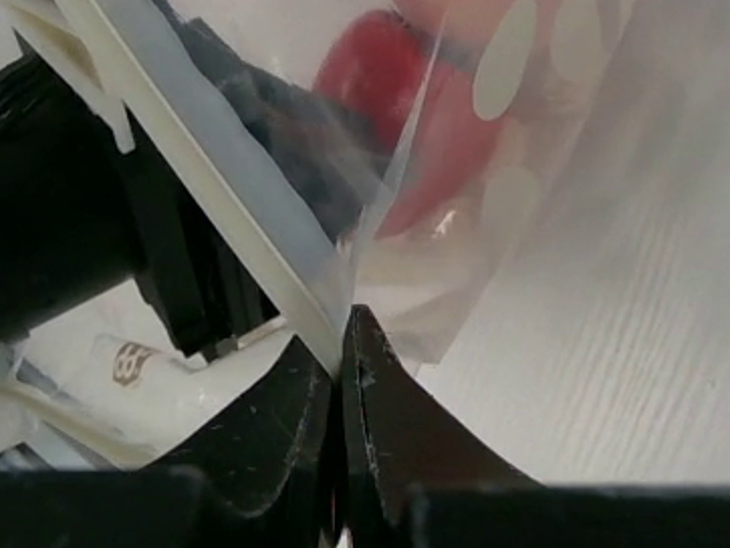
[INFO] point (581, 518) camera distance: 34 mm
[INFO] point (630, 285) range from camera: 308 mm
[INFO] farther item, point (39, 93) vs point (610, 156): Point (610, 156)
[INFO] camera depth of point (700, 27): 292 mm
[INFO] depth at point (664, 11): 299 mm
[INFO] point (728, 307) camera depth: 289 mm
[INFO] range point (700, 27) to point (728, 307): 106 mm
